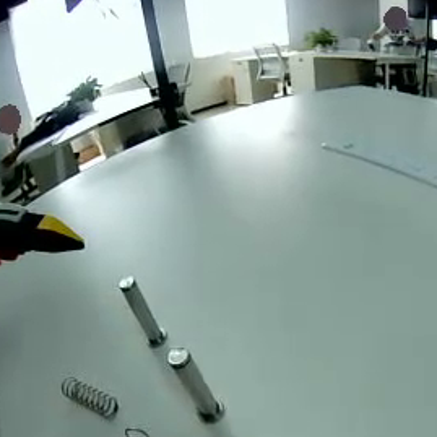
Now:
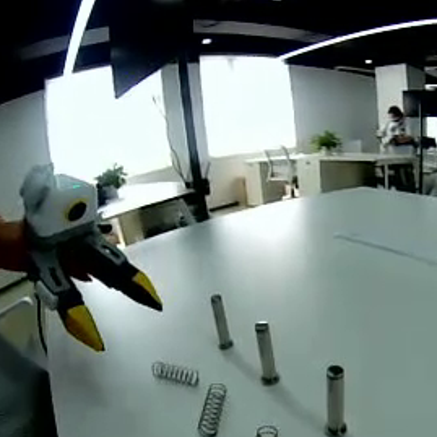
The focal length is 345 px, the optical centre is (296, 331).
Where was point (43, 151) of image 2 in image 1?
[11, 79]
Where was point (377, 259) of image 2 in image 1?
[376, 183]
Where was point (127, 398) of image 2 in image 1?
[40, 428]
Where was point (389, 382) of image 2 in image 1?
[382, 421]
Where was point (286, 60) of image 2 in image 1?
out of view
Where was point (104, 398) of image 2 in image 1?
[19, 425]
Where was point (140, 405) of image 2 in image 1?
out of view
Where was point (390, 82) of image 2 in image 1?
out of view
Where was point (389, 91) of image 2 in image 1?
out of view
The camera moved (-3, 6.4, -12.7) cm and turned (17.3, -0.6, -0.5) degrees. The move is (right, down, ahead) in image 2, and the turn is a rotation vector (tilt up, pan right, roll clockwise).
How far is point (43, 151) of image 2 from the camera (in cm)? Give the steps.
Match in image 1: (11, 79)
Lens distortion: too large to triangulate
Depth: about 280.0 cm
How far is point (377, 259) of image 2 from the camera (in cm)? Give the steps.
Match in image 1: (376, 183)
Lens distortion: too large to triangulate
Depth: about 56.4 cm
